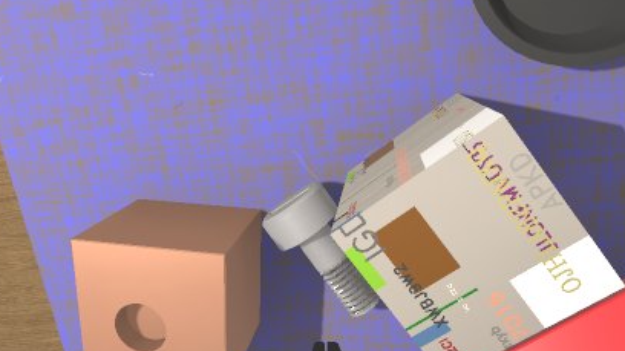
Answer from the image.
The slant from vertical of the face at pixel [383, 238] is 90 deg.
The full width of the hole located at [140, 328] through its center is 0.021 metres.
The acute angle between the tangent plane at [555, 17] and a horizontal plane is 0 deg.
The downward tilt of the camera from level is 74 deg.
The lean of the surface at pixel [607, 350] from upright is 58 deg.
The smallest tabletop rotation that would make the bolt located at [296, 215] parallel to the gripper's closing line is 54 deg.
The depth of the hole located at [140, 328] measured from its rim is 0.009 metres.
